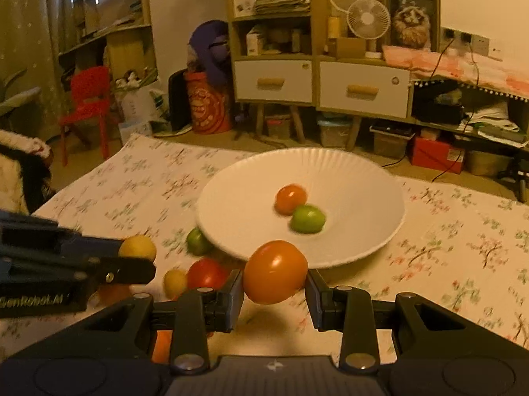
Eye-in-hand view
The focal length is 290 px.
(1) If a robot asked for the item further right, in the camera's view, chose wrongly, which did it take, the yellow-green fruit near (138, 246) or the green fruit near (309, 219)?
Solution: the yellow-green fruit
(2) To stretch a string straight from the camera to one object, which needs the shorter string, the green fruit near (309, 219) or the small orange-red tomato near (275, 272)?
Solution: the small orange-red tomato
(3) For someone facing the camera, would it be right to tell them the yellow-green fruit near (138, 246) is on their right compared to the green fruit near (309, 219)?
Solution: yes
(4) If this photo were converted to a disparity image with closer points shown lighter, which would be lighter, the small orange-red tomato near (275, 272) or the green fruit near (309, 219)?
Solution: the small orange-red tomato
